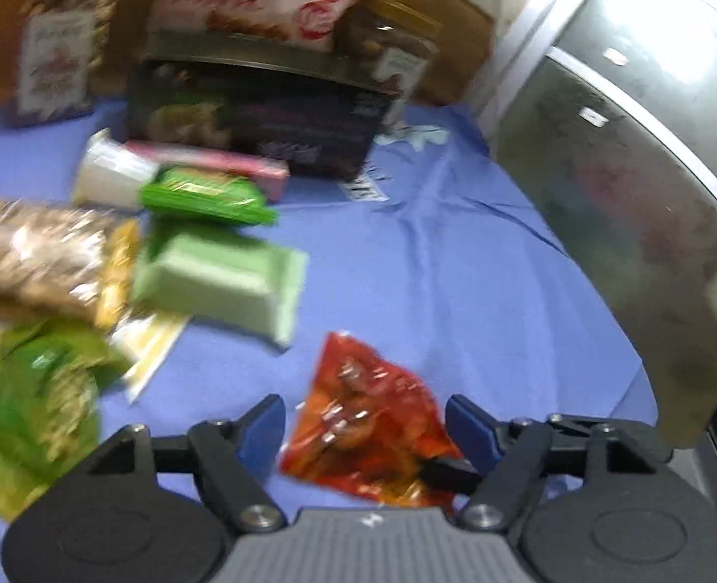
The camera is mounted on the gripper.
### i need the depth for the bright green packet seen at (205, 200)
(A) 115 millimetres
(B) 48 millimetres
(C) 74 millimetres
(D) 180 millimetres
(D)

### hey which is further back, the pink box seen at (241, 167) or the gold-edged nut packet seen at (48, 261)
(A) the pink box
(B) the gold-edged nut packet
(A)

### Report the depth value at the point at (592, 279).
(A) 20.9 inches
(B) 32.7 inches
(A)

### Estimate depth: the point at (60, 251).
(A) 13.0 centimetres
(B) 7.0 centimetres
(A)

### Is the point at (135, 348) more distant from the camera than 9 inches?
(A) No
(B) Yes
(A)

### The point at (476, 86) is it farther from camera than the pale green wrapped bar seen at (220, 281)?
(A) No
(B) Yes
(B)

